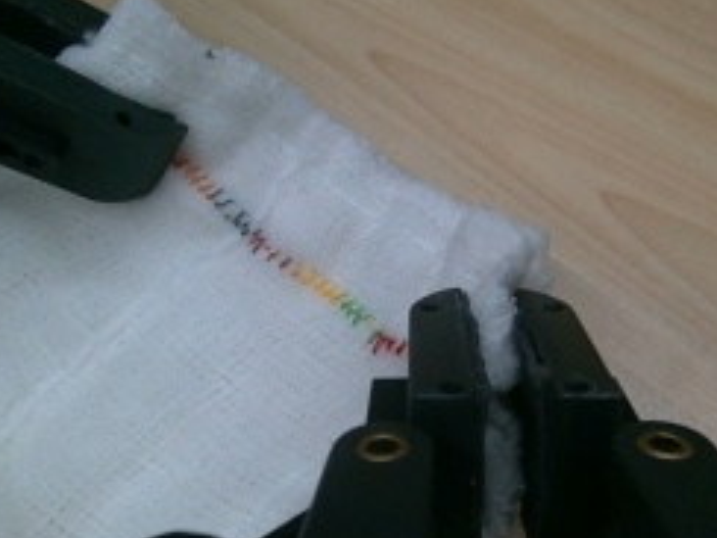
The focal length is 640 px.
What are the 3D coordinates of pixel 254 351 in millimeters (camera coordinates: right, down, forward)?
(-16, 13, 106)

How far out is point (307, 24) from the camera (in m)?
0.189

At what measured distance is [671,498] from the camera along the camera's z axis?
55 mm

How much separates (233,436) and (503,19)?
14.1 cm

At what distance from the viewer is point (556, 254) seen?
142mm

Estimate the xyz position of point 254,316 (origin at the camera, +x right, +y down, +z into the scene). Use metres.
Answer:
(-0.017, 0.008, 0.110)

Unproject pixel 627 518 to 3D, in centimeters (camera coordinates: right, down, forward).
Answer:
(2.7, 2.5, 6.1)

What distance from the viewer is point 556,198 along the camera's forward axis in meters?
0.150

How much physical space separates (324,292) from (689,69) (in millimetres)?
124

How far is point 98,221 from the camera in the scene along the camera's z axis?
12.5cm

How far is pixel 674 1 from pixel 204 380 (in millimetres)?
167

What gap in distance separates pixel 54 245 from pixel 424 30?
114 mm

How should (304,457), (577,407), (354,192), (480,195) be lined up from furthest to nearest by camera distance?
(480,195), (354,192), (304,457), (577,407)

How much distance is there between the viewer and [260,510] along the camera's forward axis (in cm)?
9.4

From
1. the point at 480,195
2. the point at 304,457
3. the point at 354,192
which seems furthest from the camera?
the point at 480,195

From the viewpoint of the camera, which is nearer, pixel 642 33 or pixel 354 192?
pixel 354 192

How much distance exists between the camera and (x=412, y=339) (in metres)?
0.083

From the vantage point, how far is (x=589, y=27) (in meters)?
0.176

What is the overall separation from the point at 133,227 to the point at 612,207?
0.104 meters

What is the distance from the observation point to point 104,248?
0.122 meters

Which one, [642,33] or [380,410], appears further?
[642,33]
